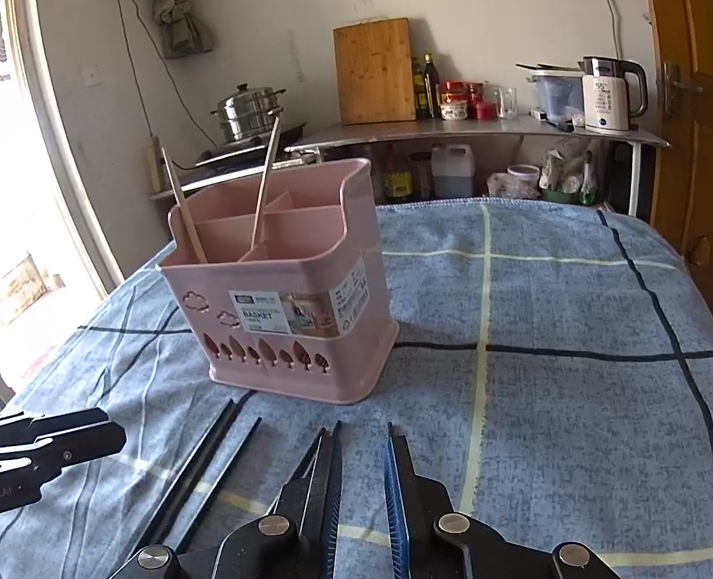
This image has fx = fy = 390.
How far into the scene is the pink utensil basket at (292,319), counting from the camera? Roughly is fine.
24 cm
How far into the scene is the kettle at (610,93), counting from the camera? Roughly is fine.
83 cm
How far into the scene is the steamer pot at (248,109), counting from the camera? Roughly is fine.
131 cm
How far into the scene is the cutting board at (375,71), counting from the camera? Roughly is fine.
136 cm
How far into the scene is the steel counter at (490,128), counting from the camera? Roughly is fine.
108 cm
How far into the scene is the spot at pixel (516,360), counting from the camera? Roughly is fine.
26 cm
